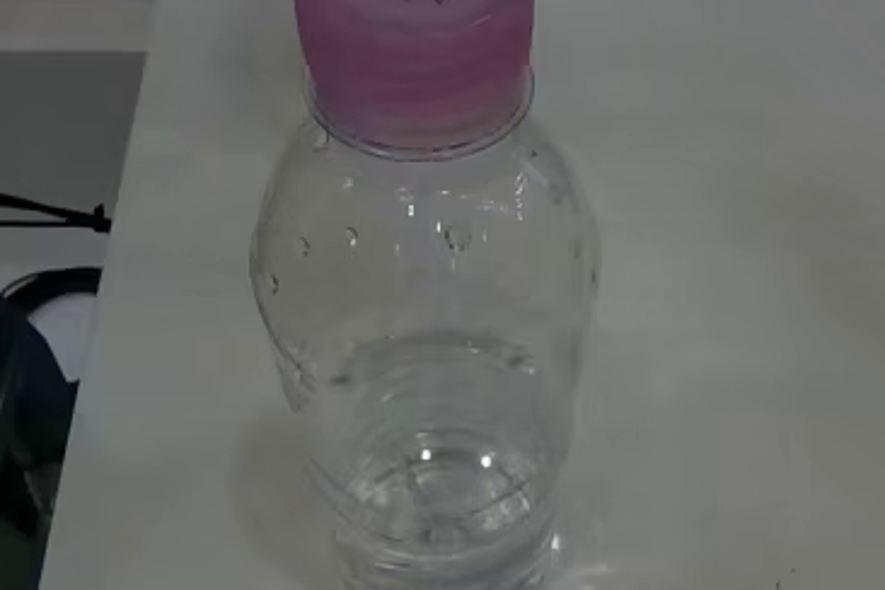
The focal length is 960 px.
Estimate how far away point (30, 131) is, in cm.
109.0
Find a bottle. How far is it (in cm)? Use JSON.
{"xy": [424, 286], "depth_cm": 14.7}
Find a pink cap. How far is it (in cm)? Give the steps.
Position in the image: (388, 22)
Edge pixels: (298, 24), (530, 24)
Span in the image = 530 - 298 = 232 px
Actual span ~ 3.0 cm
Depth = focal length * actual span / span in the image = 960 * 3.0 / 232 = 12.4 cm
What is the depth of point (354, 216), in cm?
13.8
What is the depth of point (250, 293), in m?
0.357
